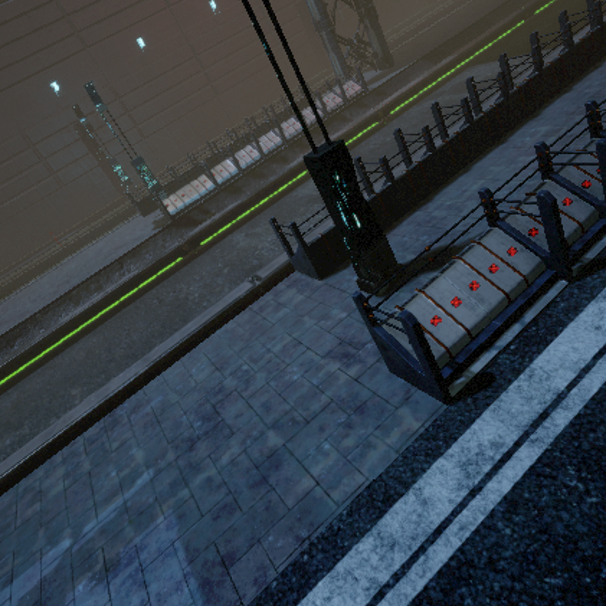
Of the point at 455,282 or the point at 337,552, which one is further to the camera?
the point at 455,282

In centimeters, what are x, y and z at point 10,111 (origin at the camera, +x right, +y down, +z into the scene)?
(-1712, -1126, 2615)

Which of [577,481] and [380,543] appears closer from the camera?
[577,481]

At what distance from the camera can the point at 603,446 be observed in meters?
4.16

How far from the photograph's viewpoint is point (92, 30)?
88.0 feet

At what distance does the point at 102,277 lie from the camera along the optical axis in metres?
17.1

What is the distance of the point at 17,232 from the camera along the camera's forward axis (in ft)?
91.8

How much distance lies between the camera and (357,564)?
4.33 m

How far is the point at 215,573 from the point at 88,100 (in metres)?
30.2

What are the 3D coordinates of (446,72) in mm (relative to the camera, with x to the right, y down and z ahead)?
(6512, -10479, 20436)

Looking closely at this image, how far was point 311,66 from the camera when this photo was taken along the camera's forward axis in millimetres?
34424

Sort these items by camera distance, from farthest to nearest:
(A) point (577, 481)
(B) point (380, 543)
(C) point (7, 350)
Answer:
(C) point (7, 350) > (B) point (380, 543) > (A) point (577, 481)

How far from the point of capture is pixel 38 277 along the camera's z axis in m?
21.2

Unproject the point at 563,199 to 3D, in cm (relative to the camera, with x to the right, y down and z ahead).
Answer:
(359, -145, 635)

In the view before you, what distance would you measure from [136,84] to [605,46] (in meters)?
26.5

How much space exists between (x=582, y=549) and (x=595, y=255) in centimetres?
379

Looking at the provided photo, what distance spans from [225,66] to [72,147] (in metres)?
11.6

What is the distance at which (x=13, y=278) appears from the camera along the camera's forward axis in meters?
23.8

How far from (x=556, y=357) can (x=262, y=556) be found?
3.75m

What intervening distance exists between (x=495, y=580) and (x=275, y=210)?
47.3 feet

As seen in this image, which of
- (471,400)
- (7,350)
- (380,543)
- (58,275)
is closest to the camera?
(380,543)

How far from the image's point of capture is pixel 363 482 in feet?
16.3

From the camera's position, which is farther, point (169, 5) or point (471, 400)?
point (169, 5)
